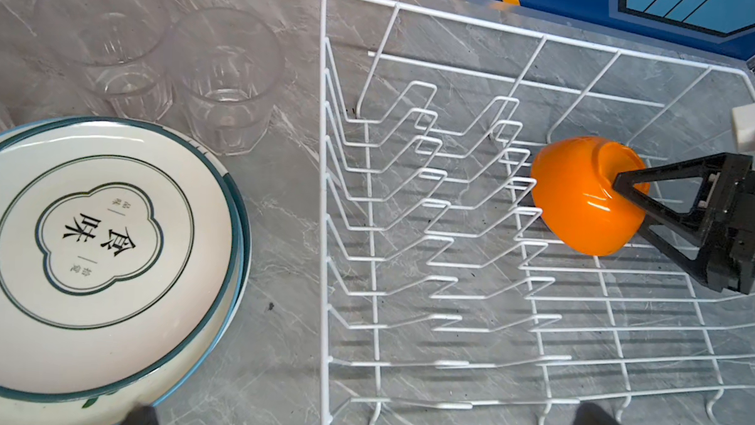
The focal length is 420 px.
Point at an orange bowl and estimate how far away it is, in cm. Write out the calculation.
Position in the image: (591, 217)
Endpoints: (587, 253), (589, 137)
Apparent size = sqrt((589 - 587)**2 + (253 - 137)**2) = 116 px
Real size ~ 10.0 cm
Distance = focal length * real size / apparent size = 420 * 10.0 / 116 = 36.2 cm
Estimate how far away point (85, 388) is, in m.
0.245
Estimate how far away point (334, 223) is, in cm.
37.3
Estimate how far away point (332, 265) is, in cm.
35.3
